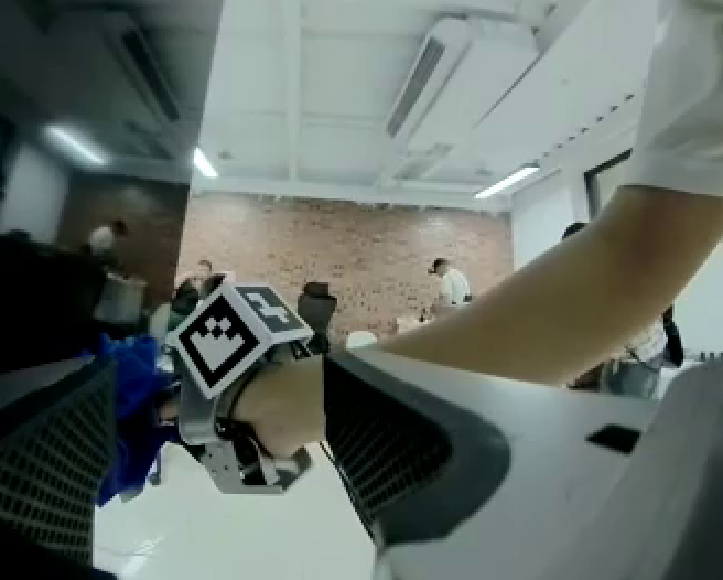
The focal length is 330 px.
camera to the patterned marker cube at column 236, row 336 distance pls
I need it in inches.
9.5 inches.
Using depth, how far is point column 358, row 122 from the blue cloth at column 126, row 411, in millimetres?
It comes to 3467 millimetres.
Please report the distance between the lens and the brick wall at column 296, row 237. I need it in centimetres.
Depth: 463.5 centimetres.
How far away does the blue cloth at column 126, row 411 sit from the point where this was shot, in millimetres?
Roughly 256 millimetres.
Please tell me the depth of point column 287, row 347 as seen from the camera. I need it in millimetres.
It's 272 millimetres away.
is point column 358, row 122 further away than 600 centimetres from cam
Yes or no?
No.
